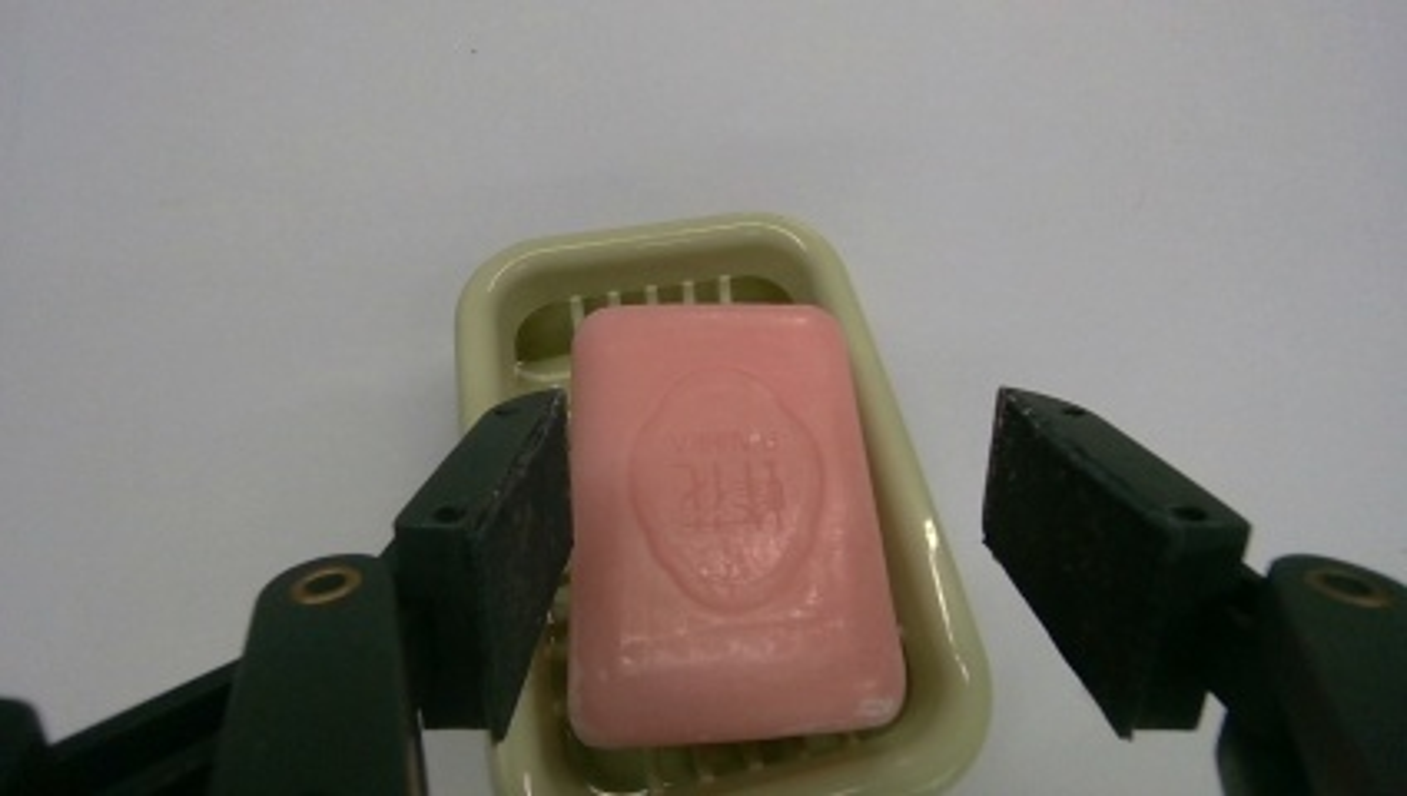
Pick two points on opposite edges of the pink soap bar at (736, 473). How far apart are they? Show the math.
Physical size ≈ 7.4 cm
Edges: (736, 306), (736, 737)
Size in the image = 737 − 306 = 431 px
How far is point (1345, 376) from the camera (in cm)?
19.3
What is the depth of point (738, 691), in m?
0.109
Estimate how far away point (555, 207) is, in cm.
20.4
